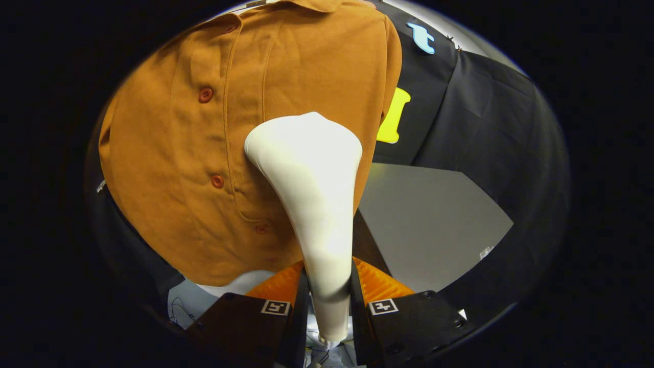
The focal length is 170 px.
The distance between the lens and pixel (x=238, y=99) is 10cm.
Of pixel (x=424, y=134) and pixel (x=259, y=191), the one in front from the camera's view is pixel (x=259, y=191).
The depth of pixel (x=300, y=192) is 11cm.
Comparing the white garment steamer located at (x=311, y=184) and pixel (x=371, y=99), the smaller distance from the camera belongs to the white garment steamer located at (x=311, y=184).
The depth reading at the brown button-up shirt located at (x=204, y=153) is 12cm.
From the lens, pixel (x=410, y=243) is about 20cm away.
